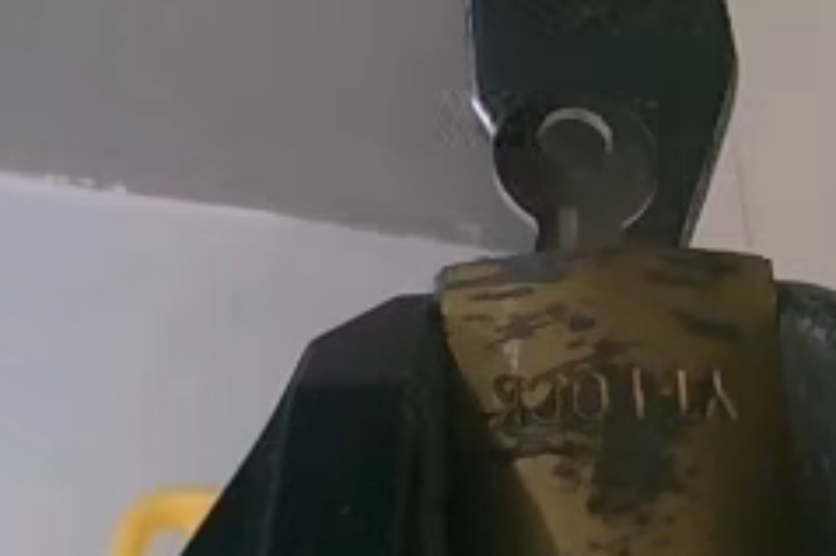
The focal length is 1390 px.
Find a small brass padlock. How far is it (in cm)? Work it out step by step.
Pixel: (624, 466)
Edge pixels: (461, 433), (786, 421)
Size in pixels = √((786 - 461)² + (433 - 421)²) = 325 px
Real size ≈ 2.1 cm
Depth = focal length · real size / size in pixels = 1390 · 2.1 / 325 = 9.0 cm
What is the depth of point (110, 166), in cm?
84.5
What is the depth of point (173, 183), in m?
0.856
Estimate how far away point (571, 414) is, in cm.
9.0
